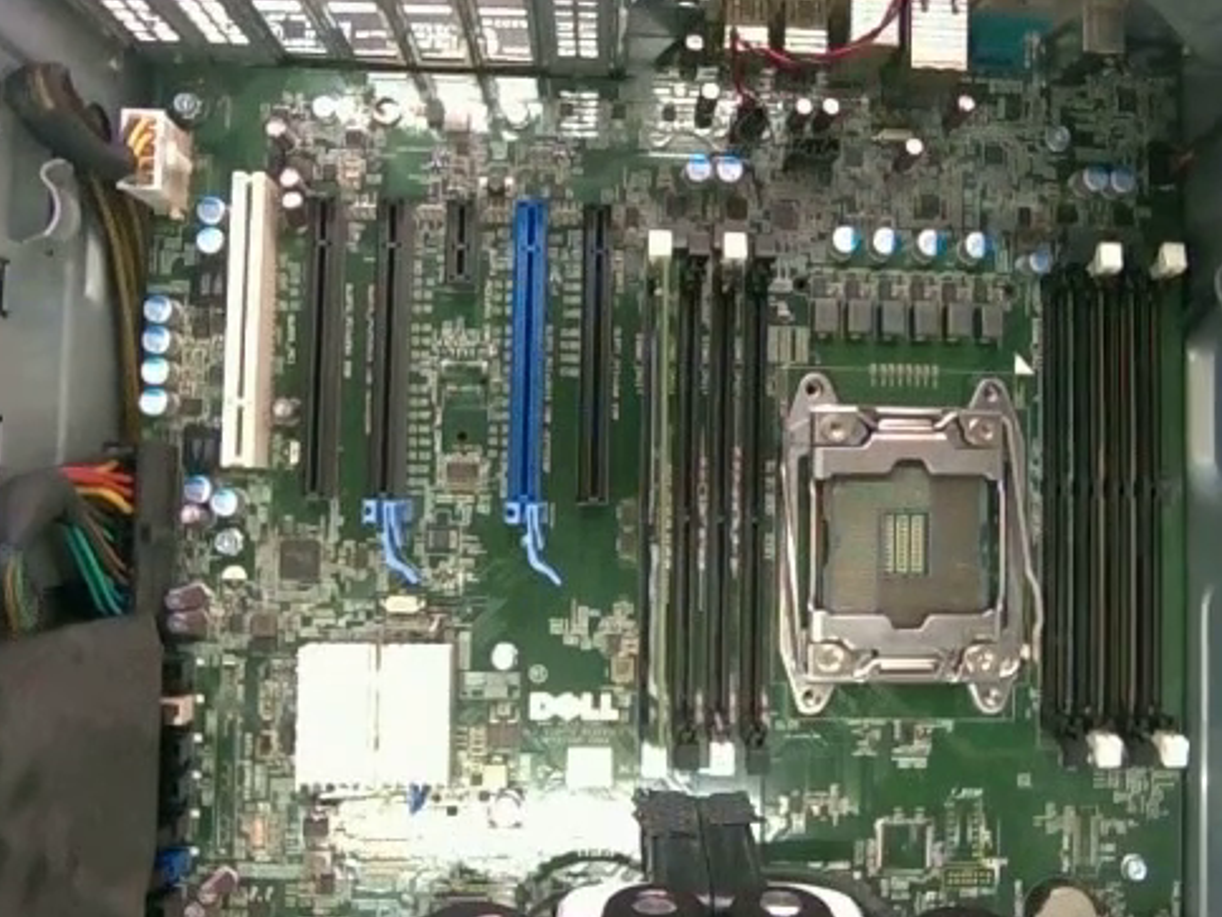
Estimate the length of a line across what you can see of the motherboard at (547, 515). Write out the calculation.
Actual size ≈ 30.4 cm
Edge pixels: (182, 520), (1179, 509)
Size in the image = √((1179 - 182)² + (520 - 509)²) = 997 px
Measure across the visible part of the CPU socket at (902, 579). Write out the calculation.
Actual size ≈ 8.3 cm
Edge pixels: (902, 407), (902, 680)
Size in the image = 680 - 407 = 273 px
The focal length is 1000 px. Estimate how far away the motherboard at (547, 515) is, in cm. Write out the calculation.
Distance = focal length · actual size / size in the image = 1000 · 30.4 / 997 = 30.5 cm
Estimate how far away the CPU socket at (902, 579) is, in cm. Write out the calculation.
Distance = focal length · actual size / size in the image = 1000 · 8.3 / 273 = 30.4 cm
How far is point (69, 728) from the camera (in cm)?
22.4
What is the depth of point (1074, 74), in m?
0.310
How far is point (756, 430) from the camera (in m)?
0.305
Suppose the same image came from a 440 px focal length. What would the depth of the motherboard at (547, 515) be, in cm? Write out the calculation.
Distance = focal length · actual size / size in the image = 440 · 30.4 / 997 = 13.4 cm
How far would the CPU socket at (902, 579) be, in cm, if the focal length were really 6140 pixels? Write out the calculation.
Distance = focal length · actual size / size in the image = 6140 · 8.3 / 273 = 186.7 cm
